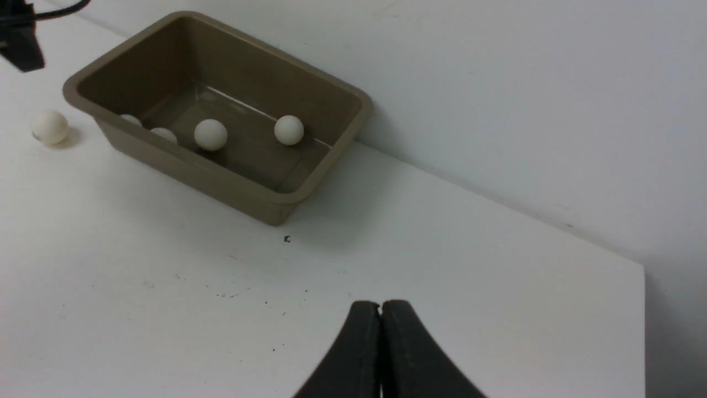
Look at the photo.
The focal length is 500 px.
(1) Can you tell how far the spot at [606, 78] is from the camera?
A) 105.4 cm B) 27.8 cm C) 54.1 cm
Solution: C
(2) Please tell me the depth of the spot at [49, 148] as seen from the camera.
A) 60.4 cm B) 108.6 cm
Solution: A
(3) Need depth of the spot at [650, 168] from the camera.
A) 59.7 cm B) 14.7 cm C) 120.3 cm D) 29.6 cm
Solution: A
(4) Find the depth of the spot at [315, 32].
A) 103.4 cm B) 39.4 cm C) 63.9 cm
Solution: C
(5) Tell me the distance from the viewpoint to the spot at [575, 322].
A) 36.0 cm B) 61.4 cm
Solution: B
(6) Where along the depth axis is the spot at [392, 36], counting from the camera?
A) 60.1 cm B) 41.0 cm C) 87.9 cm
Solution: A
